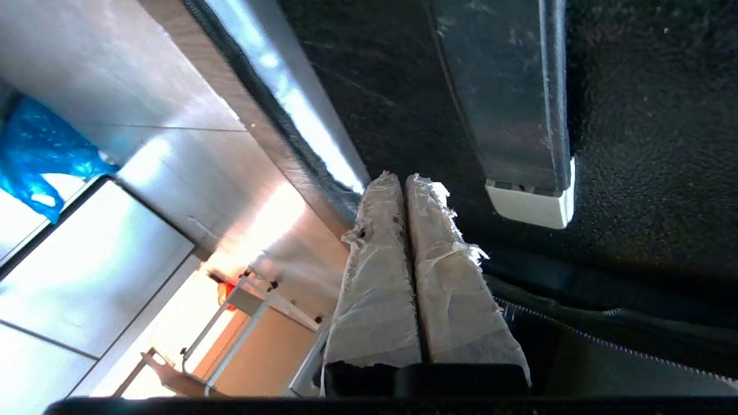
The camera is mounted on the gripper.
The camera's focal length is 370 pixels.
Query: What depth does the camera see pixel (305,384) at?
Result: Around 130 centimetres.
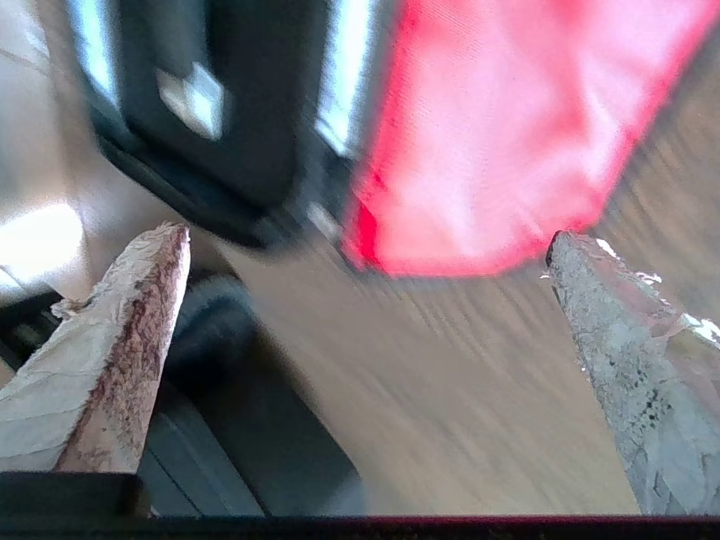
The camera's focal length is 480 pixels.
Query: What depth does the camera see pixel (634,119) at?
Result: Around 27 centimetres.
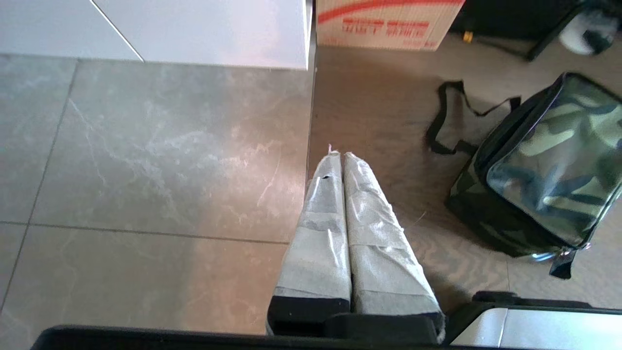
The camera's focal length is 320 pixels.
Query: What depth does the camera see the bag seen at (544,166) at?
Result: Around 51 centimetres.
